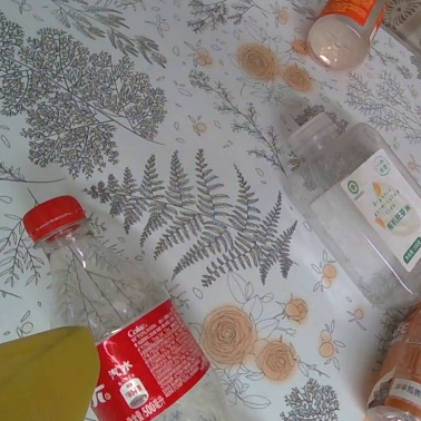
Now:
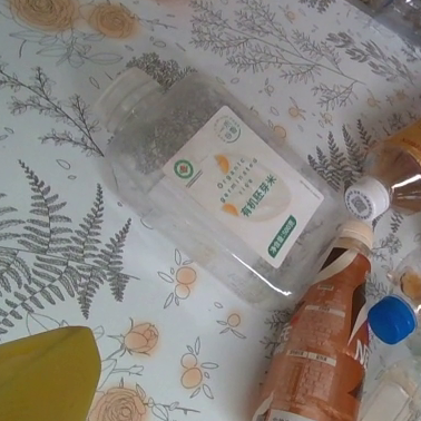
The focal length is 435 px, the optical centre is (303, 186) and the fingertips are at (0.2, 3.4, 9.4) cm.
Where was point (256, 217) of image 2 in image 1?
[396, 232]
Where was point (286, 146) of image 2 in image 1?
[418, 186]
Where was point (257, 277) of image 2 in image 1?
[393, 276]
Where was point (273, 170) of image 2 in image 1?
[409, 201]
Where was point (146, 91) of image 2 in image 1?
[330, 130]
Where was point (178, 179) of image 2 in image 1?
[349, 193]
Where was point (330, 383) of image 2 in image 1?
out of view
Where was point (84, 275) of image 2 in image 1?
[264, 253]
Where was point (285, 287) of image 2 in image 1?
[412, 288]
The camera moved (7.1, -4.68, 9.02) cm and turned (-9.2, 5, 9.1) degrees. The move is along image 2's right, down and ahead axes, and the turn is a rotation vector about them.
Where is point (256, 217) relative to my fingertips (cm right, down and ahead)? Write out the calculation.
Same point in image 1: (396, 232)
Lens distortion: small
With the camera's turn undone = (396, 232) rotated by (9.2, -5, -9.1) degrees = (357, 150)
Parallax in x = 357 - 256 = 101 px
Pixels from centre = 357 - 303 = 54 px
Depth = (focal length · move right - pixels from centre · move ahead) / parallax = (435 · 7.1 - 54 · 9.02) / 101 = (3088.5 - 487.08) / 101 = 2601.42 / 101 = 25.8 cm
Right of the camera = (x - centre x) · depth / focal length = (256 - 303) · 25.8 / 435 = -2.8 cm
Down from the camera = (y - centre y) · depth / focal length = (217 - 186) · 25.8 / 435 = 1.8 cm
From the fingertips = (right, down, depth) - fingertips = (-2.8, 1.8, 25.8) - (0.2, 3.4, 9.4) = (-3.0, -1.6, 16.4) cm
Would closing now pinch that exact spot? no
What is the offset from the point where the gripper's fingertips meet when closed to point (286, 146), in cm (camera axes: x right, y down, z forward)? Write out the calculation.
Same point in image 1: (418, 186)
Lens distortion: small
With the camera's turn undone = (418, 186) rotated by (9.2, -5, -9.1) degrees = (373, 101)
Parallax in x = 373 - 286 = 87 px
Pixels from centre = 373 - 303 = 70 px
Depth = (focal length · move right - pixels from centre · move ahead) / parallax = (435 · 7.1 - 70 · 9.02) / 87 = (3088.5 - 631.4) / 87 = 2457.1 / 87 = 28.2 cm
Right of the camera = (x - centre x) · depth / focal length = (286 - 303) · 28.2 / 435 = -1.1 cm
Down from the camera = (y - centre y) · depth / focal length = (146 - 186) · 28.2 / 435 = -2.6 cm
From the fingertips = (right, down, depth) - fingertips = (-1.1, -2.6, 28.2) - (0.2, 3.4, 9.4) = (-1.3, -6.0, 18.8) cm
Would closing now pinch that exact spot? no
